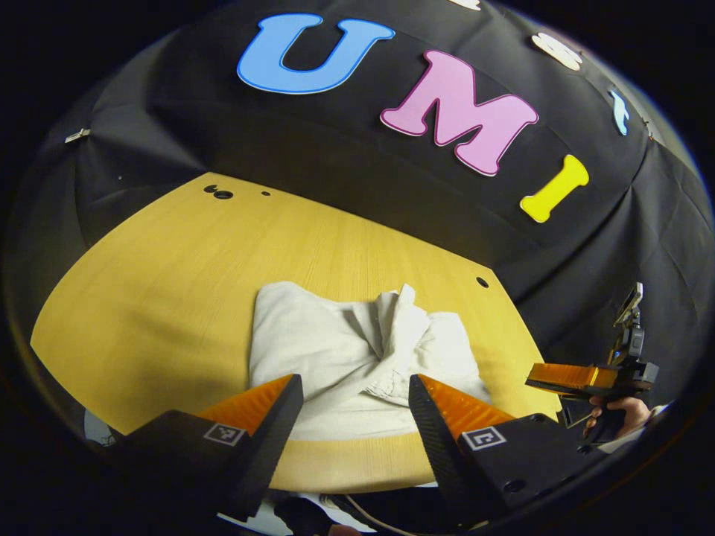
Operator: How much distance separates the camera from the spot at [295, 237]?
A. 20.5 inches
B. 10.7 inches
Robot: A.
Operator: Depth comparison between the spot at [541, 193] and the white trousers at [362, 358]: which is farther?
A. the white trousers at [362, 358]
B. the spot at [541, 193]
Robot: B.
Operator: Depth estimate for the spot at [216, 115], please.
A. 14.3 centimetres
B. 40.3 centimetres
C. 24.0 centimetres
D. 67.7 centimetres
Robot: B.
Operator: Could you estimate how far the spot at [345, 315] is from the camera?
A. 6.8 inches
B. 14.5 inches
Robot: B.
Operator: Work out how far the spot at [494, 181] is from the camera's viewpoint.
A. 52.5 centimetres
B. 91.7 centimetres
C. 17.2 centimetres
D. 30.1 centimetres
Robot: A.
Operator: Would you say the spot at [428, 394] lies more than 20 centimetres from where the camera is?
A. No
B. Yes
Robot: A.
